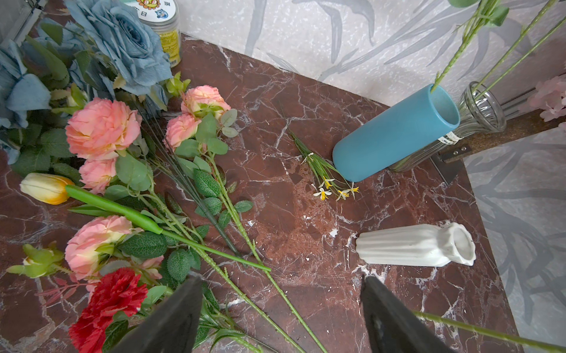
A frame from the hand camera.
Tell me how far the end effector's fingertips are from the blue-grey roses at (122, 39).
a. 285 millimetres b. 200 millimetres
a
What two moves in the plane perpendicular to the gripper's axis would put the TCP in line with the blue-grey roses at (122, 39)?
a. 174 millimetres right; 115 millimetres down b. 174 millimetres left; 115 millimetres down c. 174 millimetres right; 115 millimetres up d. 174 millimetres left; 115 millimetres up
d
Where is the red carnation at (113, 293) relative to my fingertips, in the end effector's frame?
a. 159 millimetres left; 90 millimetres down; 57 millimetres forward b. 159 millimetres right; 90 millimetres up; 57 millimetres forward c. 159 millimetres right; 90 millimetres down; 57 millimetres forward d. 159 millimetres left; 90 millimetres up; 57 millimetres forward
a
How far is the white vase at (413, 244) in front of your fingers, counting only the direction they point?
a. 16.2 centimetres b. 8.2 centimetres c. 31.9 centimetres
a
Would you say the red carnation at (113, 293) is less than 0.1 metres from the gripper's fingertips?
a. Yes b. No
b
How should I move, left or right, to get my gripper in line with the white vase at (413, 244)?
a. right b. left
a
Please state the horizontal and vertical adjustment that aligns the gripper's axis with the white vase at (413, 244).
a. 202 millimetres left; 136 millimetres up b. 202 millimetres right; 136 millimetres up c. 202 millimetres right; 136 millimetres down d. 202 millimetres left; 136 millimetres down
c
